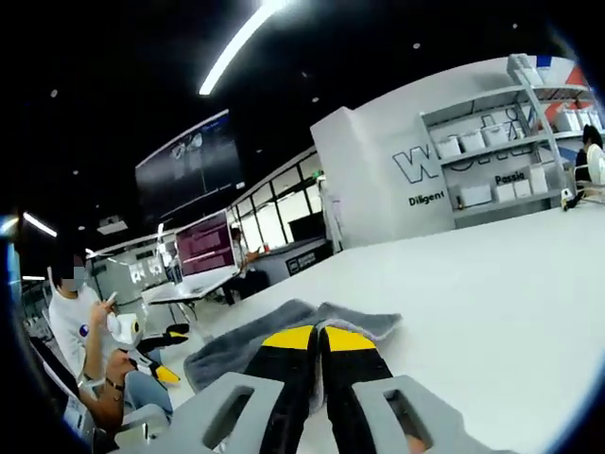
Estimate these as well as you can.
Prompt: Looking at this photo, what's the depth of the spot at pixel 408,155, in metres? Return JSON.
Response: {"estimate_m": 2.29}

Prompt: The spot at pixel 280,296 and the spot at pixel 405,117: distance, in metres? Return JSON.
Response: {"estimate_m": 2.72}

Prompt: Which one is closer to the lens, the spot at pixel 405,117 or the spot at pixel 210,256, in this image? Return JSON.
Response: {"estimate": "spot at pixel 210,256"}

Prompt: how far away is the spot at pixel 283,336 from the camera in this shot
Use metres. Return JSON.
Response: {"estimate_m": 0.09}

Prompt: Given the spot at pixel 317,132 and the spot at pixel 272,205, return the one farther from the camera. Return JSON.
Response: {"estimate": "spot at pixel 272,205"}

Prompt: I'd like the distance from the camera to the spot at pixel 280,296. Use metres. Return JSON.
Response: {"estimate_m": 0.69}

